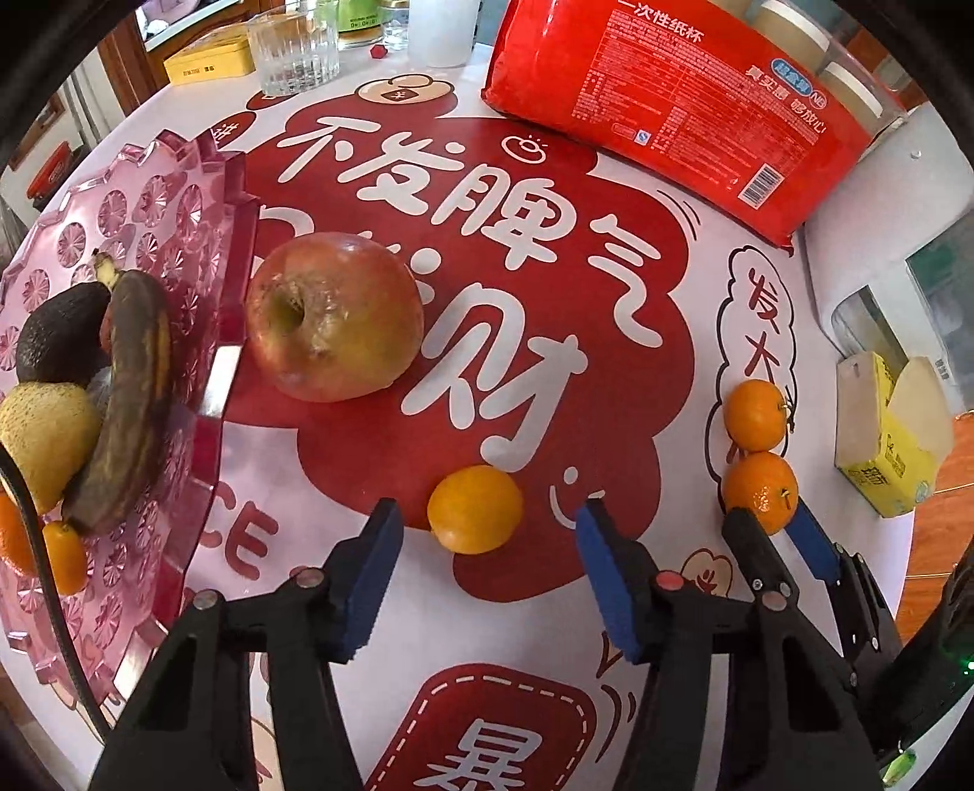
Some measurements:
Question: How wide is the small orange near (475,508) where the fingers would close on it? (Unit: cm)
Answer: 3 centimetres.

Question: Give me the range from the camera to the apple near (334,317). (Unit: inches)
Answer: 4 inches.

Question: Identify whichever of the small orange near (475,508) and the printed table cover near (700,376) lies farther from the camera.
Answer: The printed table cover.

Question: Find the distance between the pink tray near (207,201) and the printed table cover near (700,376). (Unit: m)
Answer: 0.26 metres.

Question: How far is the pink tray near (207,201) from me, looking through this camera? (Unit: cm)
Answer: 11 centimetres.

